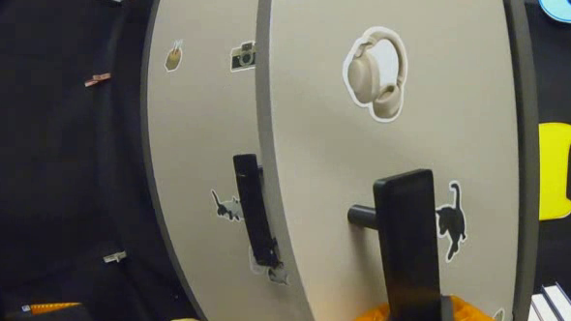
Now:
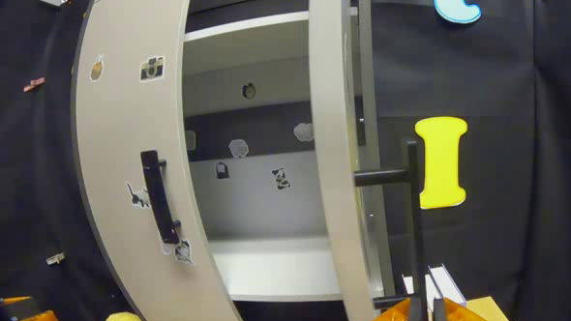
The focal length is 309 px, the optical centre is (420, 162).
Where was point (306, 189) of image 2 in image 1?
hidden
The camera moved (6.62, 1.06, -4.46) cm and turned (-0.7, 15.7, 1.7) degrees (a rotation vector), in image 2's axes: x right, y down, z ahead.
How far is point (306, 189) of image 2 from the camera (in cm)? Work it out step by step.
Match in image 1: hidden, so can't triangulate
Depth by eye: about 67.1 cm
